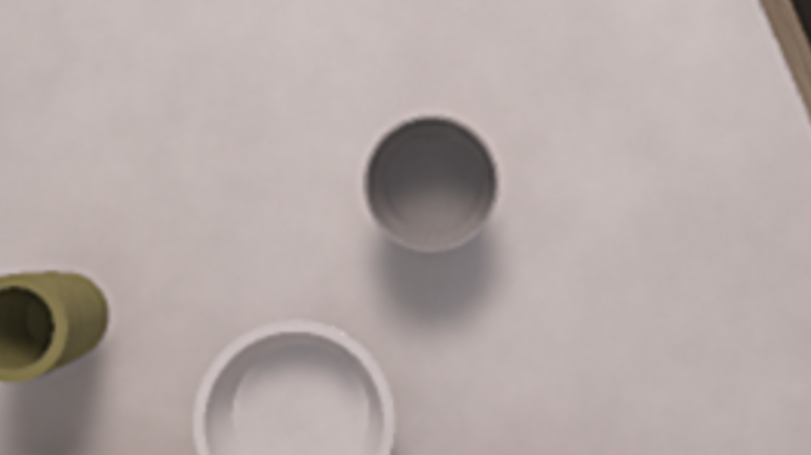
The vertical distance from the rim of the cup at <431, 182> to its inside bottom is 36mm.
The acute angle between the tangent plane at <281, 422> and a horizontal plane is 0 deg.
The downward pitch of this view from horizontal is 88 deg.
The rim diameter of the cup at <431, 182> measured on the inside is 50mm.
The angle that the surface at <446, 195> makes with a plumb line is 90 deg.
